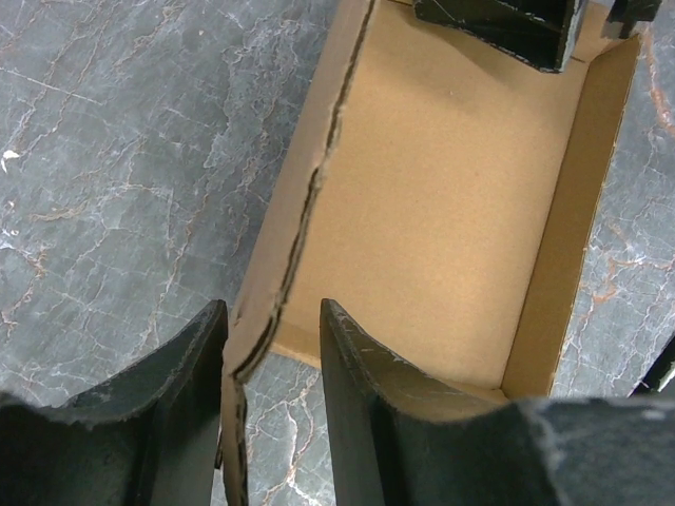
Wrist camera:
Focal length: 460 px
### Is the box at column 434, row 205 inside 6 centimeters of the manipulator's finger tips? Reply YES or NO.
NO

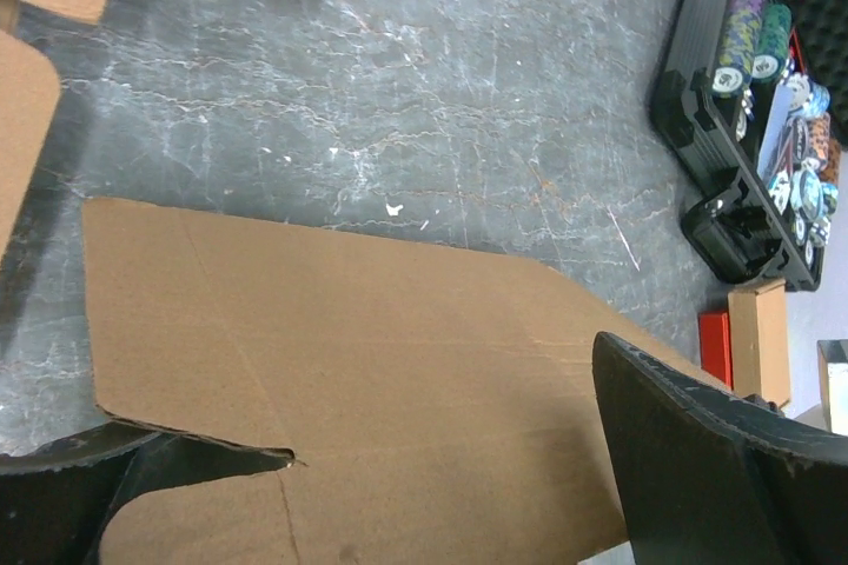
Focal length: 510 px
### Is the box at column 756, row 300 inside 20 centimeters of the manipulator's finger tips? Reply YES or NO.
NO

